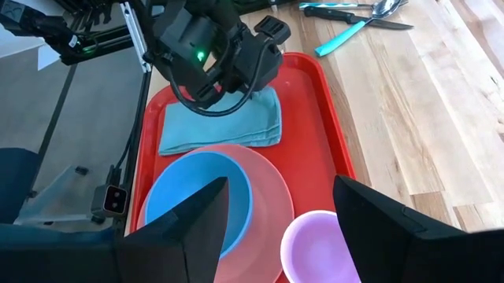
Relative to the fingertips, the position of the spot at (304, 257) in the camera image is lower.
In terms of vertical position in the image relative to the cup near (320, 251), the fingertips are further up.
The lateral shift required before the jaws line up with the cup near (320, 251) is 0.060 metres to the right.
